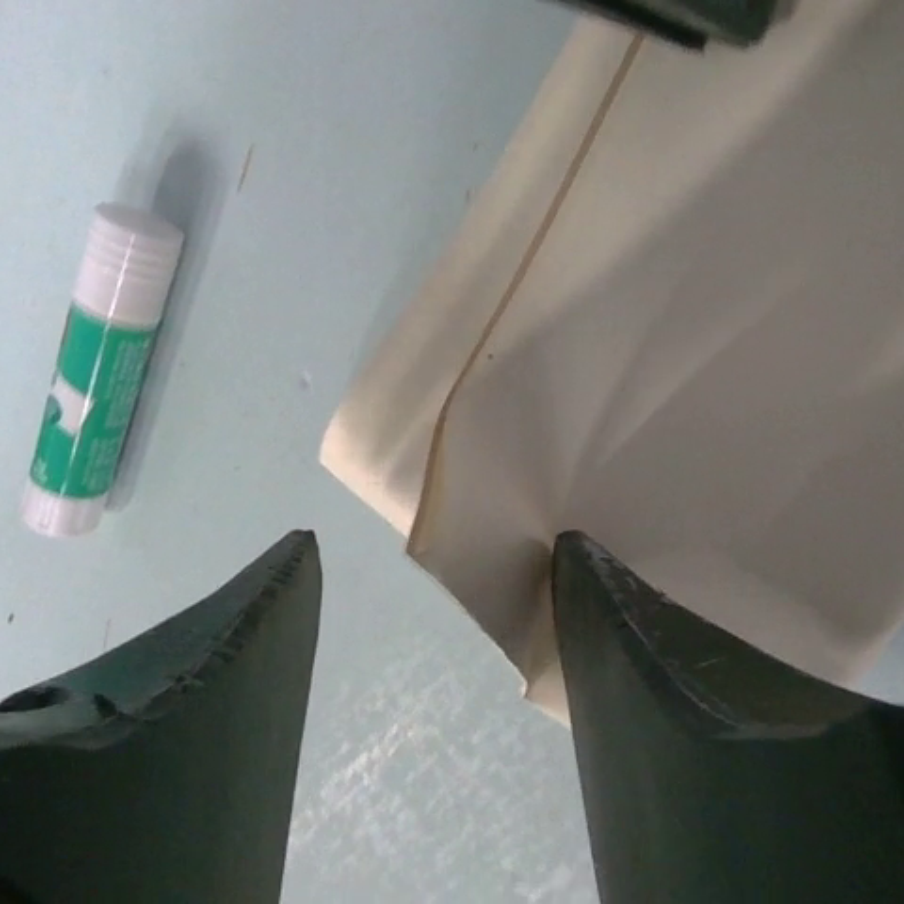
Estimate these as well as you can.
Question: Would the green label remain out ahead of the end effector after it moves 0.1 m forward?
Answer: No.

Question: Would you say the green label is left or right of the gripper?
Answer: Left.

